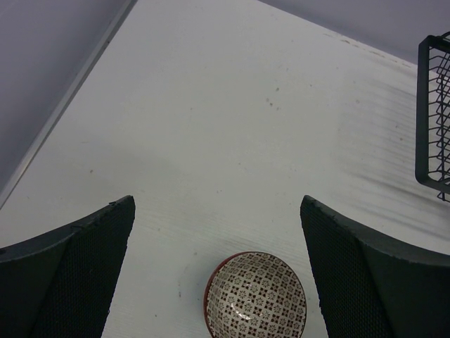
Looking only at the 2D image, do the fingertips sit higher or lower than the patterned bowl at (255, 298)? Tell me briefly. The fingertips are higher in the 2D image.
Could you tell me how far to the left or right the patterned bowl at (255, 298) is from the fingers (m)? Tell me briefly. Should be 0.042 m to the right.
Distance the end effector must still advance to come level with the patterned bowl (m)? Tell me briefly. Close to 0.033 m.
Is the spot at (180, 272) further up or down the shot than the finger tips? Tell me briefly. The spot at (180, 272) is further down in the shot.
